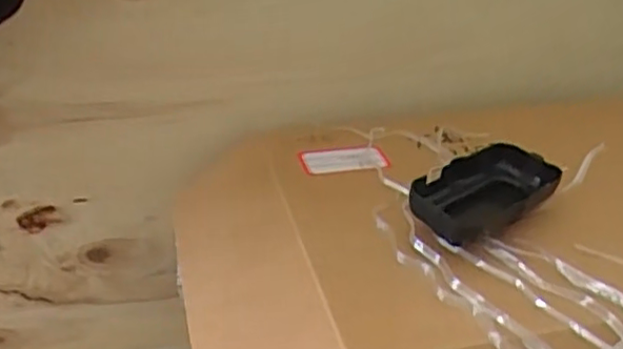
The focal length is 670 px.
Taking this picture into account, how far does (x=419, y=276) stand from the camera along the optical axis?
378 millimetres

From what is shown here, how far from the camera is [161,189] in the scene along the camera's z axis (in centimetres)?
58.2

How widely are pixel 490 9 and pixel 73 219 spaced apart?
40.7 centimetres

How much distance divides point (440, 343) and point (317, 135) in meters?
0.237

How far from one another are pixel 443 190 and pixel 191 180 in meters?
0.240

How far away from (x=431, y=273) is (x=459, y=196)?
78 millimetres

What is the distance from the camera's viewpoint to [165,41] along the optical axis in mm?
524

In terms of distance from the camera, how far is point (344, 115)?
1.878ft

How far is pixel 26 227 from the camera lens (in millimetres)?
558

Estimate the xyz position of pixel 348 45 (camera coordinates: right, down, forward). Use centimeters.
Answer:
(2.9, -10.1, 52.4)

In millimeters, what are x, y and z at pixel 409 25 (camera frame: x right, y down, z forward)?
(82, -124, 555)

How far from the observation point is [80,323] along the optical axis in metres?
0.641

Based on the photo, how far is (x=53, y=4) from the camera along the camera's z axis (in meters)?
0.447

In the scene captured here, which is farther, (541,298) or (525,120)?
(525,120)

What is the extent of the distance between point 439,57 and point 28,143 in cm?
34.6

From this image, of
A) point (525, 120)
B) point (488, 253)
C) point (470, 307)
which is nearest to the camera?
point (470, 307)

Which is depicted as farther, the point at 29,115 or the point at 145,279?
the point at 145,279

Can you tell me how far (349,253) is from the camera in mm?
413

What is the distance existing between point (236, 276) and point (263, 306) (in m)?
0.037

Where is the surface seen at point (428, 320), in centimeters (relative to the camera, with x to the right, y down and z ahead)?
(6.2, 7.7, 35.2)

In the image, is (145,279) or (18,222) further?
(145,279)

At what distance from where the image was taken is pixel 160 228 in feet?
1.980

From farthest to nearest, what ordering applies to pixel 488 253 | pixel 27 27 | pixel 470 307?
pixel 27 27, pixel 488 253, pixel 470 307
